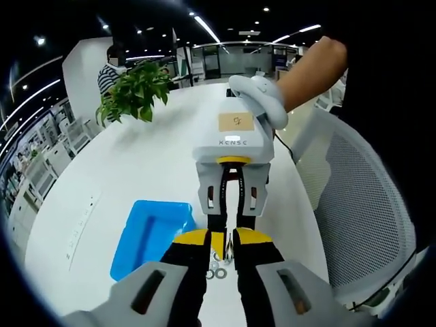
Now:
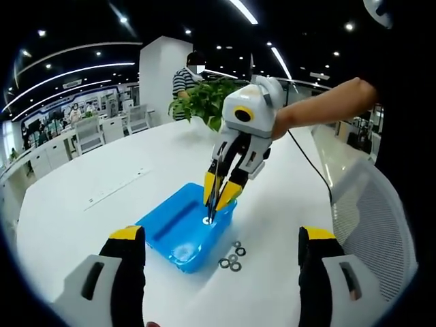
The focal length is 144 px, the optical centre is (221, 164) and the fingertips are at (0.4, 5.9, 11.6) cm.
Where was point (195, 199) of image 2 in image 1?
[150, 214]
